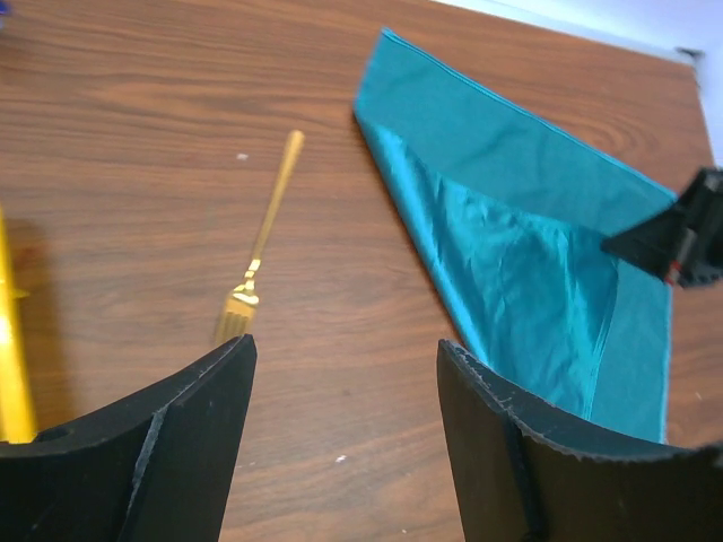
The teal cloth napkin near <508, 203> lies to the gripper's right.
Looking down the gripper's axis, the fingertips are behind the gold utensil near <242, 299> by 5.8 inches.
Projected onto the approach axis, the distance from the fingertips to the teal cloth napkin comes to 12.1 inches.
To reach the gold utensil near <242, 299>, the hand has to go left.
